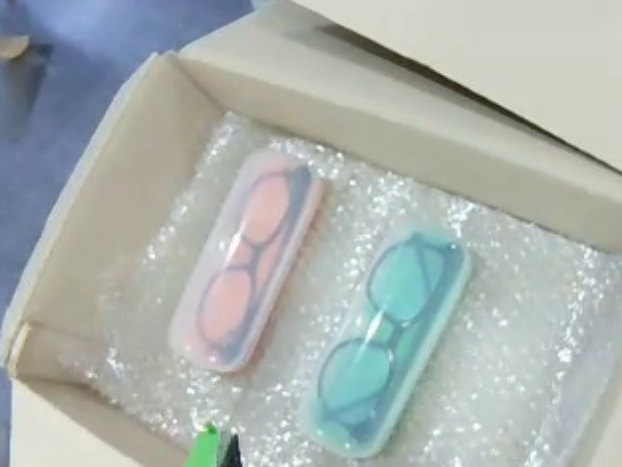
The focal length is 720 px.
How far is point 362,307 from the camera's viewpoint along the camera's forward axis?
492 millimetres

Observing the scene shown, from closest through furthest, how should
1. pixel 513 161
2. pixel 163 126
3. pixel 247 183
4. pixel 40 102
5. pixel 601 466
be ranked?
1. pixel 601 466
2. pixel 513 161
3. pixel 163 126
4. pixel 247 183
5. pixel 40 102

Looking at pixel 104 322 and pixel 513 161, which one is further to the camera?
pixel 104 322

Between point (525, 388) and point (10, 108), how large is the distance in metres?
2.000

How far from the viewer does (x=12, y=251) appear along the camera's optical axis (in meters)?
1.906

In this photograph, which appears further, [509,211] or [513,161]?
[509,211]

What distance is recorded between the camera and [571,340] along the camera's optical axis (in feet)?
1.446

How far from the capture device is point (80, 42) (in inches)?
80.29

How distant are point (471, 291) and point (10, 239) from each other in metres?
1.739

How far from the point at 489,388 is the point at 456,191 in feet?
0.454

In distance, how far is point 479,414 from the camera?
1.467 ft

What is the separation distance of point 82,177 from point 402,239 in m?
0.222

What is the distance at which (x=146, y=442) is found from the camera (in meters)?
0.465

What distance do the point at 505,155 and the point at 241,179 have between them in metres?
0.216

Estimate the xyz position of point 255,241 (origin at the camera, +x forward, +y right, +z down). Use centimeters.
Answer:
(53.5, -4.2, 0.6)

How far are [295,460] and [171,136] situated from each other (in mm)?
246

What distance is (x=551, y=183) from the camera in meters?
0.417

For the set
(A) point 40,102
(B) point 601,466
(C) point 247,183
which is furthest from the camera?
(A) point 40,102

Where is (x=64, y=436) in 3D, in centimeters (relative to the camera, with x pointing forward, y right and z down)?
(43.1, -16.0, 12.7)

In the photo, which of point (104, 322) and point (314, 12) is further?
point (104, 322)

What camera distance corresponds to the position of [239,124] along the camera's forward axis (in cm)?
56.9

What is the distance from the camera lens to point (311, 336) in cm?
50.0

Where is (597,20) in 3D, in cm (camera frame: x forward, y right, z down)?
(40.1, 17.1, -13.1)
